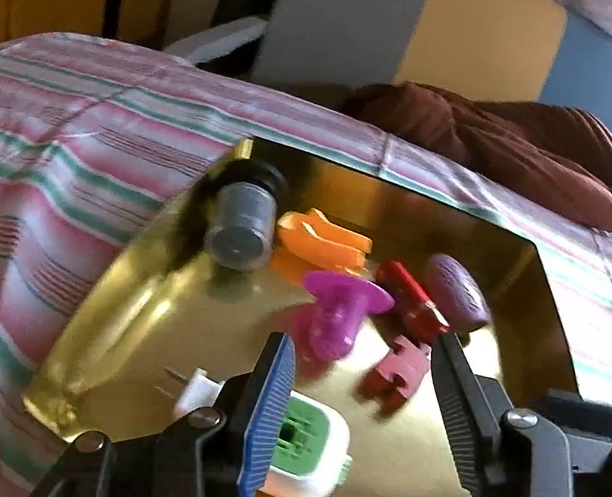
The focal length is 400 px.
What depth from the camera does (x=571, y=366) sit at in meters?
0.21

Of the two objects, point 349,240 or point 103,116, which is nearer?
point 349,240

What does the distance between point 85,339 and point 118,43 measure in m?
0.61

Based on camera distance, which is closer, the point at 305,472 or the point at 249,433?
the point at 249,433

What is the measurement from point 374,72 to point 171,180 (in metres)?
0.78

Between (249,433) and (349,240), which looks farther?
(349,240)

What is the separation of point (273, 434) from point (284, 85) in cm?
104.8

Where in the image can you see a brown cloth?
(501, 147)

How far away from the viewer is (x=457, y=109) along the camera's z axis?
0.54 m

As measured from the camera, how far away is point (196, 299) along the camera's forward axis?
253 millimetres

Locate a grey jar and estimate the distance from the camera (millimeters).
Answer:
(242,224), 248 millimeters

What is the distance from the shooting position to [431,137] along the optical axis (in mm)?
524

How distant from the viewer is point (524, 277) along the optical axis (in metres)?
0.31

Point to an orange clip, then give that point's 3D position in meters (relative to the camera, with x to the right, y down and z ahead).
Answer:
(326, 241), at (0.014, -0.005, 0.278)

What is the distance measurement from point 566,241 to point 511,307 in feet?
0.74

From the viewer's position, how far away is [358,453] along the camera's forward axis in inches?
7.94

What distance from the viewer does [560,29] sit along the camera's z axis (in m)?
0.78

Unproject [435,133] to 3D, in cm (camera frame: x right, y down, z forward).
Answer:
(17.9, -16.2, 52.1)

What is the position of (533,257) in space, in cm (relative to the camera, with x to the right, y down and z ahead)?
(19.4, 0.9, 30.1)

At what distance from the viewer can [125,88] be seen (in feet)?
1.50
